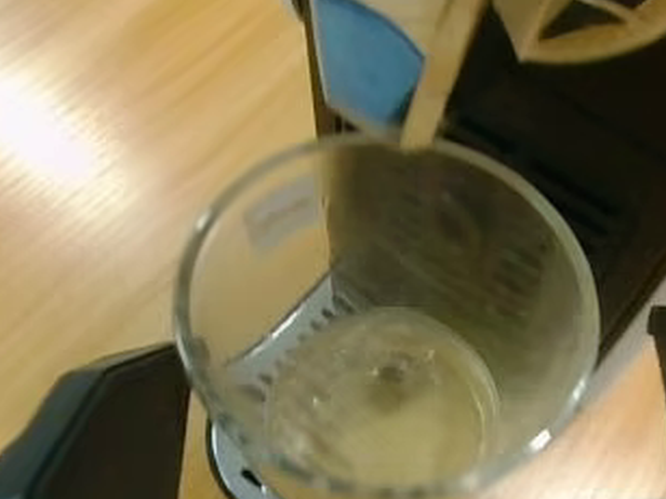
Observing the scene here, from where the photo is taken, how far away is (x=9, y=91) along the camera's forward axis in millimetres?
294

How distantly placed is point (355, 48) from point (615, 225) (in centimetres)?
6.0

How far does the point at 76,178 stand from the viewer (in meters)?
0.268

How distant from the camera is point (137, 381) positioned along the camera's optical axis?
0.334ft

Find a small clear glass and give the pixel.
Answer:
(383, 340)

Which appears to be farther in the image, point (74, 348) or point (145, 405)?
point (74, 348)

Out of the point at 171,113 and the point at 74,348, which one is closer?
the point at 74,348

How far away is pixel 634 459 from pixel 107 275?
0.194m

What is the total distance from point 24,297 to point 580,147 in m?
0.197

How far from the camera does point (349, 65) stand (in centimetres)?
8.8

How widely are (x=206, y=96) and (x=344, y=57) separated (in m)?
0.215

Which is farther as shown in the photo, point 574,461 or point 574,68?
point 574,461

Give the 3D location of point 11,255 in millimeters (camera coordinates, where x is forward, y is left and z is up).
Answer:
(247, 112, -4)

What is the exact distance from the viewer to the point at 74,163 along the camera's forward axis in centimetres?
27.2

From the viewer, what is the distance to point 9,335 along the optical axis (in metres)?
0.228

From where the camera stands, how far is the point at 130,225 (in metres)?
0.254

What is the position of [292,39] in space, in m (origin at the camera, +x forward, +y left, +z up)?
(0.313, 0.016, 0.089)

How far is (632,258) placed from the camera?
0.389ft
